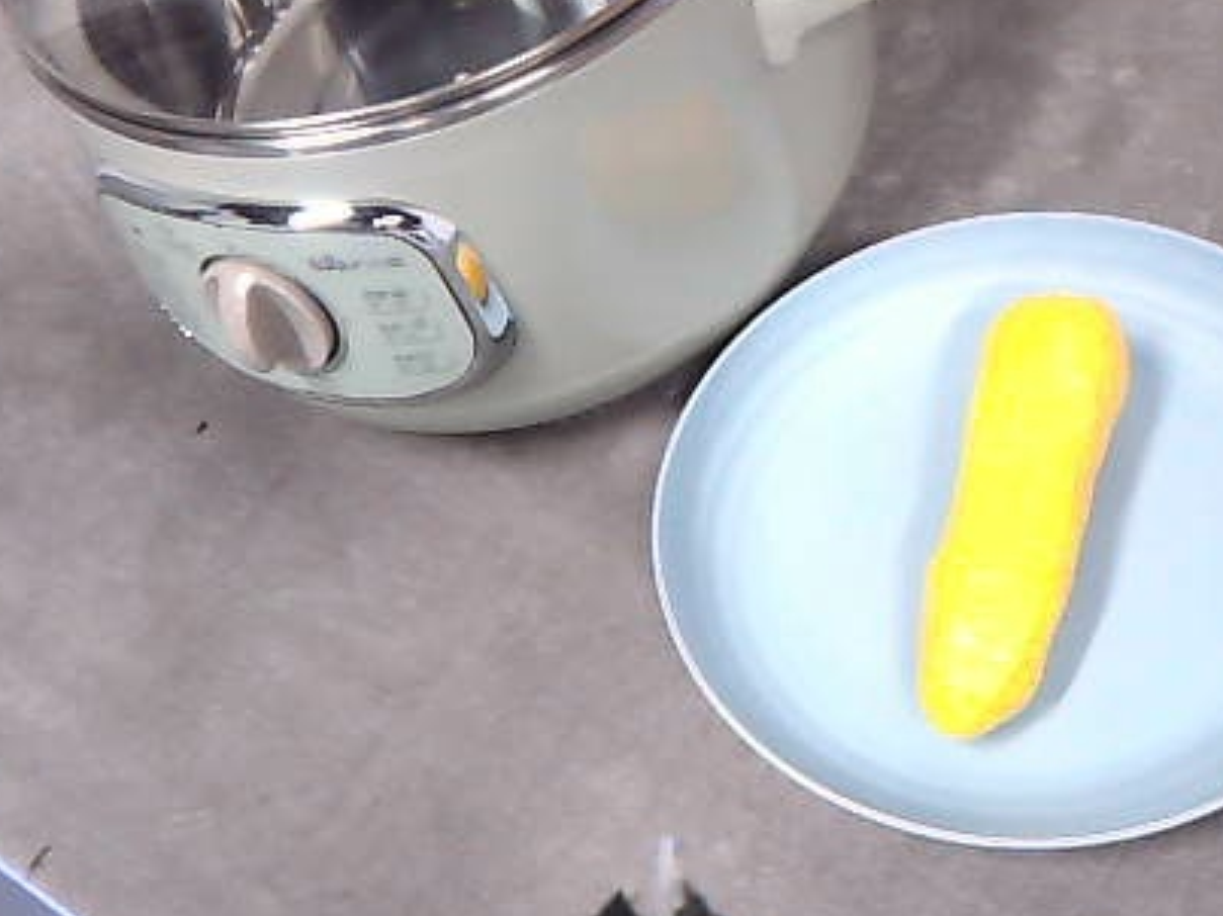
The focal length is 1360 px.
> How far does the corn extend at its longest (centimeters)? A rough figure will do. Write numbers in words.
thirteen centimetres
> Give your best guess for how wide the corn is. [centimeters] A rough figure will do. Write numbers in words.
four centimetres
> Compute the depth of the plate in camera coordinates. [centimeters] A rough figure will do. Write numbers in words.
thirty-nine centimetres
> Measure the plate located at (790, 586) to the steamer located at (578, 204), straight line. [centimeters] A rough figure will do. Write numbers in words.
twelve centimetres
